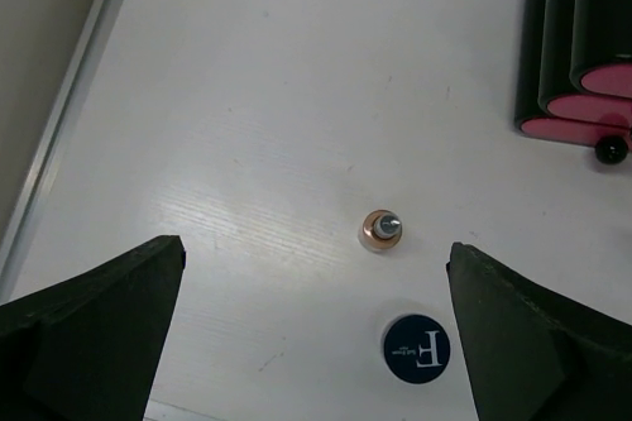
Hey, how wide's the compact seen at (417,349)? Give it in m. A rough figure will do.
Probably around 0.06 metres.
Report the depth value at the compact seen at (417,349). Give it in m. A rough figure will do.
Looks like 0.46 metres.
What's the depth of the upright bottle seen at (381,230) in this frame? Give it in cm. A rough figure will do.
It's roughly 42 centimetres from the lens.
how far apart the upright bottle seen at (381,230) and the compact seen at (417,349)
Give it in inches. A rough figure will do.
Around 5 inches, point to point.
